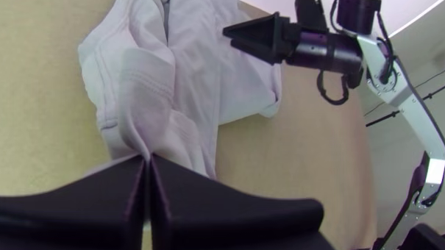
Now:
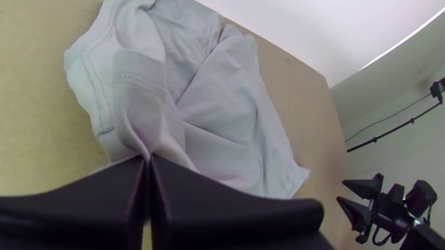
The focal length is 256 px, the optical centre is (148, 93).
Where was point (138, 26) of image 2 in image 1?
[152, 19]
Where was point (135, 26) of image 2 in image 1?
[149, 18]
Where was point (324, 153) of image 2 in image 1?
[343, 133]
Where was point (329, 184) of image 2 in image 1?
[349, 165]
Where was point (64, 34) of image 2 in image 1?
[76, 39]
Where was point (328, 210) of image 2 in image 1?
[347, 192]
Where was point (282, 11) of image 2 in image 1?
out of view
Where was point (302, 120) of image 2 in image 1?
[321, 101]
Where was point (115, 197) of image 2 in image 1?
on the gripper
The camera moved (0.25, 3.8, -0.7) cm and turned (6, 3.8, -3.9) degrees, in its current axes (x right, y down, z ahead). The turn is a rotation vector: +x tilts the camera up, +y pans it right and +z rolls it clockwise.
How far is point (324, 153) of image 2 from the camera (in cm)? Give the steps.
In image 1: (343, 133)
Lens distortion: too large to triangulate
Depth ≈ 58.3 cm
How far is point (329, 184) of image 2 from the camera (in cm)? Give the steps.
In image 1: (349, 165)
Lens distortion: too large to triangulate
Depth ≈ 53.7 cm
